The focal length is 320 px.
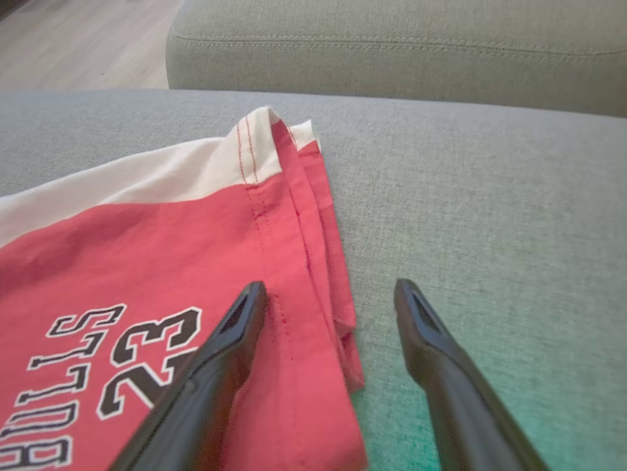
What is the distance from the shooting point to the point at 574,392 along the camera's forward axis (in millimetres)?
91

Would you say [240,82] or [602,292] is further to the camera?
[240,82]

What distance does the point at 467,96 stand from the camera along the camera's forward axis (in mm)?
331

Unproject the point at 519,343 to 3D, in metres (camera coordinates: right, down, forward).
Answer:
(0.069, 0.036, 0.103)

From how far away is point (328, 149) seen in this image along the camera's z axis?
0.187 m

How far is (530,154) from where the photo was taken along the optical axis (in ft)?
0.508

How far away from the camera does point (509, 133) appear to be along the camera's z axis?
169 millimetres

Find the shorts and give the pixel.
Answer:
(100, 261)

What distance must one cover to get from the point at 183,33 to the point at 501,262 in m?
0.433

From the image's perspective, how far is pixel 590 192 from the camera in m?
0.133

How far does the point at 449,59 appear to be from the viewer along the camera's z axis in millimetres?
322

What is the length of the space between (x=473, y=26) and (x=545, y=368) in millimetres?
329

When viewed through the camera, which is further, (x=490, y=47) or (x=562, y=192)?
(x=490, y=47)

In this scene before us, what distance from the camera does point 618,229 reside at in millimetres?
120

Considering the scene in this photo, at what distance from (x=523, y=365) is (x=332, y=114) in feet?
0.558

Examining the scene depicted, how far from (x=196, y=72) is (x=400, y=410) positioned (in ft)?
1.423

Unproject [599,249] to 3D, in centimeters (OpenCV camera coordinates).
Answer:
(10.9, 0.5, 11.6)

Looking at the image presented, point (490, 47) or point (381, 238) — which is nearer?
point (381, 238)
